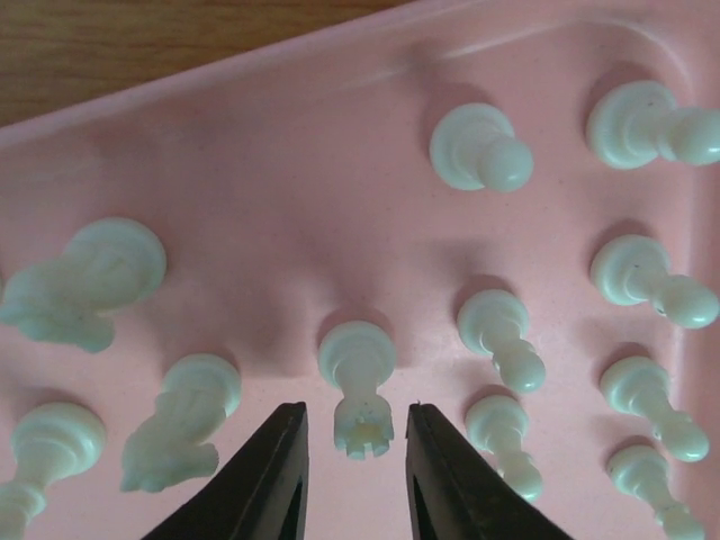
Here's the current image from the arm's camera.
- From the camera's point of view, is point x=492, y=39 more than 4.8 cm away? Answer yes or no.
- yes
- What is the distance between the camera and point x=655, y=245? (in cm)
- 9.3 cm
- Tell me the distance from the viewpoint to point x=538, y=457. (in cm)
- 12.2 cm
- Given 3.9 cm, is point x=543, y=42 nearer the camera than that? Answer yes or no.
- no
